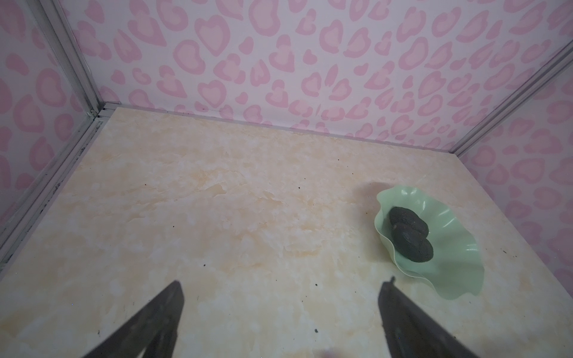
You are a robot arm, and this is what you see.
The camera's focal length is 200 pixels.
Operator: What is the distance between the camera and the spot at pixel (341, 242)?
Robot: 42.0cm.
Operator: Give the depth of the spot at pixel (478, 64) relative to the camera.
Robot: 54.8cm.
Operator: How much distance lies between the spot at pixel (409, 188) and the spot at pixel (342, 333), point to point?
Robot: 33.3cm.
Operator: Give me the range from the camera to the spot at pixel (342, 333).
Robot: 32.3cm.
